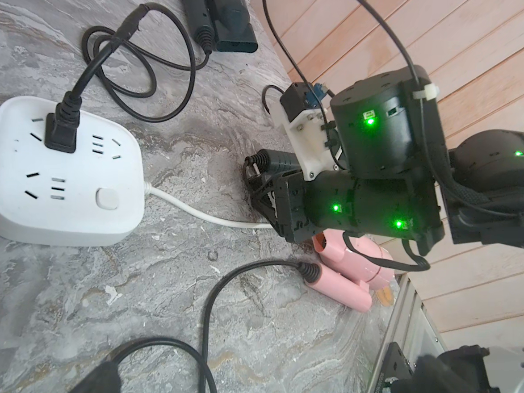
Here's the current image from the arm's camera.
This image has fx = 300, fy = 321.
How far are you from the white power strip @ [56, 197]? Measure from the fingertips. Answer in cm. A rough figure will do. Around 18 cm.
